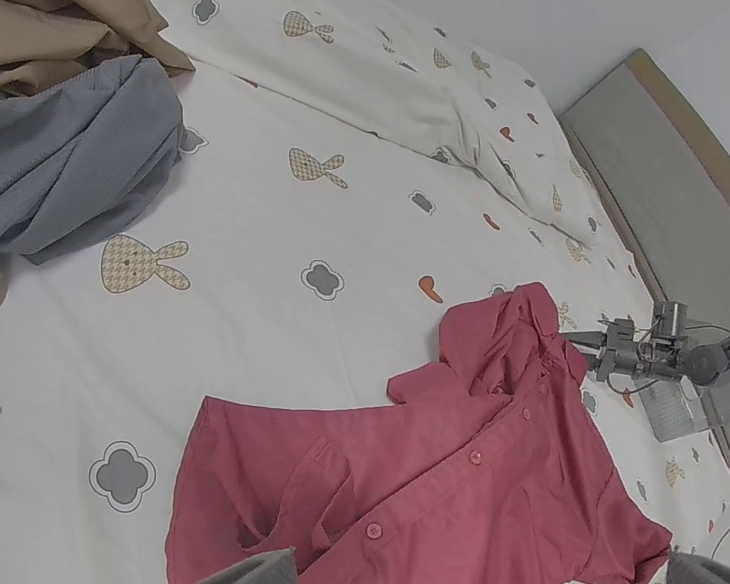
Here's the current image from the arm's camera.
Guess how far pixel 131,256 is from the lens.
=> Approx. 355 mm
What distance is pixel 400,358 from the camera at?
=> Approx. 431 mm
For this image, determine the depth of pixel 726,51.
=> Approx. 932 mm
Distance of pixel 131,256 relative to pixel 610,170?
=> Approx. 1375 mm
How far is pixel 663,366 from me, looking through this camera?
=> Approx. 461 mm
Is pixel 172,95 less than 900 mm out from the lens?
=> Yes
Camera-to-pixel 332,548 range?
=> Approx. 250 mm
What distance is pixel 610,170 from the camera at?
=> Approx. 1180 mm
